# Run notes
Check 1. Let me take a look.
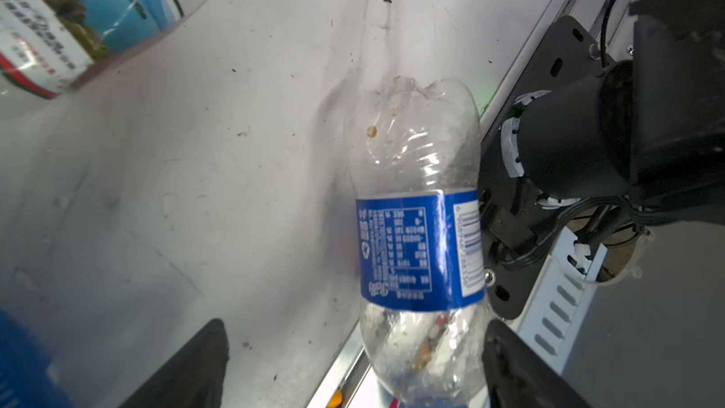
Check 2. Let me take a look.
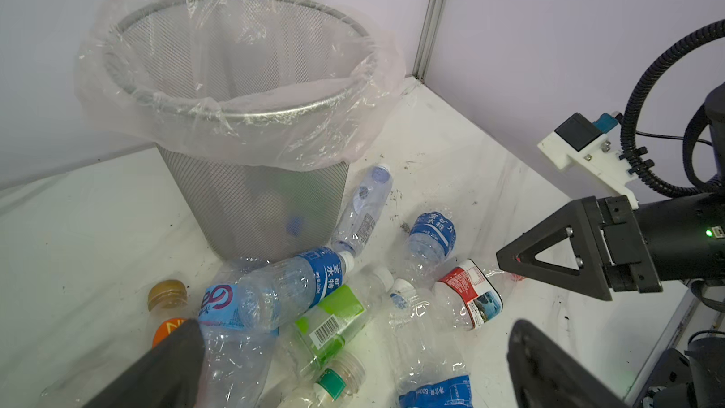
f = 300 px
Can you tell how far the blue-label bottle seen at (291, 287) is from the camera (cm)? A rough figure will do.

About 35 centimeters

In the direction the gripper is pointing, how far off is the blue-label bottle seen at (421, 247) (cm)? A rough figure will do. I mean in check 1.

About 3 centimeters

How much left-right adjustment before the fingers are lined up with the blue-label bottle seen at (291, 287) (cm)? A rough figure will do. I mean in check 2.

Left 7 centimeters

